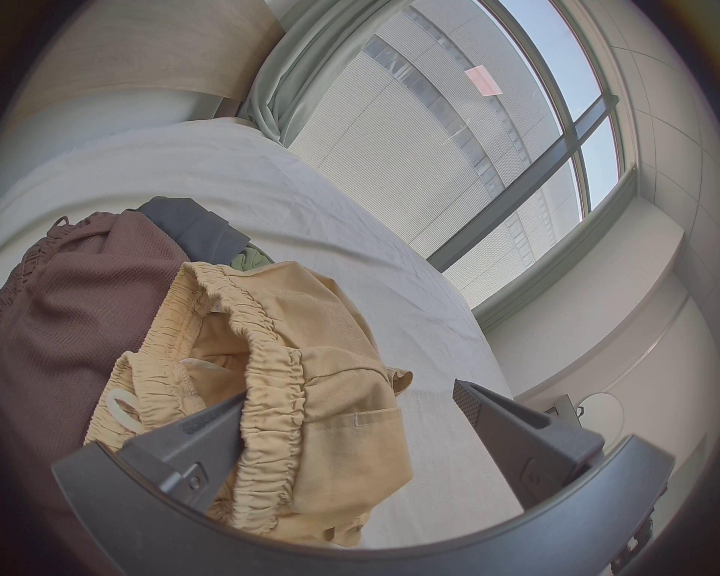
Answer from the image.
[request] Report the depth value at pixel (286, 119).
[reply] roughly 70.1cm
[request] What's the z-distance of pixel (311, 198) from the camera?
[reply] roughly 58.3cm
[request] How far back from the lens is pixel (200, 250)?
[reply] roughly 16.6cm
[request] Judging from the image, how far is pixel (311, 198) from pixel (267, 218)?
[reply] roughly 27.5cm
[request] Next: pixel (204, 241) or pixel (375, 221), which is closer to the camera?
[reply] pixel (204, 241)
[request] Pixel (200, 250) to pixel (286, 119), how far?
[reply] roughly 94.5cm
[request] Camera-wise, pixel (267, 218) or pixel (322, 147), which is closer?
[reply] pixel (267, 218)
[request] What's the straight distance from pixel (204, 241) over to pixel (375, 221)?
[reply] roughly 92.5cm
